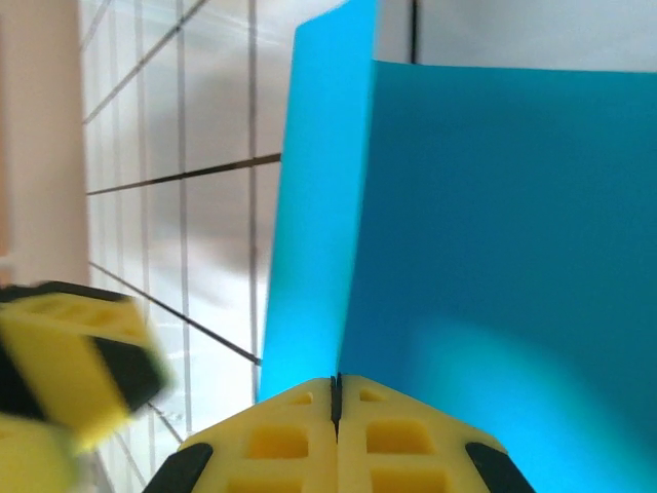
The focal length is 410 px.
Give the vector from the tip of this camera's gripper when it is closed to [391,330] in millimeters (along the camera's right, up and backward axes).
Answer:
(18, 9, -37)

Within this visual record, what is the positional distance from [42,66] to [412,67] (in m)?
0.680

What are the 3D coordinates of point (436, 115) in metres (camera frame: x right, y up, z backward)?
(0.030, 0.038, -0.113)

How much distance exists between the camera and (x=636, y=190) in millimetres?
79

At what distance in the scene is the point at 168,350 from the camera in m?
0.320

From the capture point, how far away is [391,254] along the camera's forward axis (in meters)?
0.128

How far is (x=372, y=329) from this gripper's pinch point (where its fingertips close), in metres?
0.045

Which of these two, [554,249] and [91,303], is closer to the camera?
[554,249]

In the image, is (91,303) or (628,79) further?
(91,303)

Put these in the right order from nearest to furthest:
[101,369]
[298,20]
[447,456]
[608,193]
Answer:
1. [447,456]
2. [608,193]
3. [101,369]
4. [298,20]

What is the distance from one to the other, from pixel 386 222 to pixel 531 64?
57mm

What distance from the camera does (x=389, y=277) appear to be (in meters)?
0.129

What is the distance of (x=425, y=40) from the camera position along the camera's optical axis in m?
0.117

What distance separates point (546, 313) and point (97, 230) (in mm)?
579

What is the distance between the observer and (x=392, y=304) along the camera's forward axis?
0.129m

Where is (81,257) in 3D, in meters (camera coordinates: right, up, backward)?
(-0.381, -0.010, -0.622)

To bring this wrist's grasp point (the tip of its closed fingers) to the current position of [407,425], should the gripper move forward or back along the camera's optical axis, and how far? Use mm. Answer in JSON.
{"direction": "back", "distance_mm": 23}

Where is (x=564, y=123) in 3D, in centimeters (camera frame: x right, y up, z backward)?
(5.2, 2.8, -8.9)

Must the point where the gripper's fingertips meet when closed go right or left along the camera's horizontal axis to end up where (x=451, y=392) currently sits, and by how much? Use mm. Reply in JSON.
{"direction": "right", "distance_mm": 33}

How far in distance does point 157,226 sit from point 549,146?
302mm

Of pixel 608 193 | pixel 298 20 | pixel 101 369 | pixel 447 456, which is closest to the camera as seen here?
pixel 447 456

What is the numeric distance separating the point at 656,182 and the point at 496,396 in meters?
0.061

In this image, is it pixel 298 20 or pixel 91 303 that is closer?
pixel 91 303

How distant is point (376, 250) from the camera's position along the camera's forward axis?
0.434 feet

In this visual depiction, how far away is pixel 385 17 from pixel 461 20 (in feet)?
0.098

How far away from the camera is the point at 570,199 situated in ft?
0.291

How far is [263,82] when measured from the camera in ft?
0.616
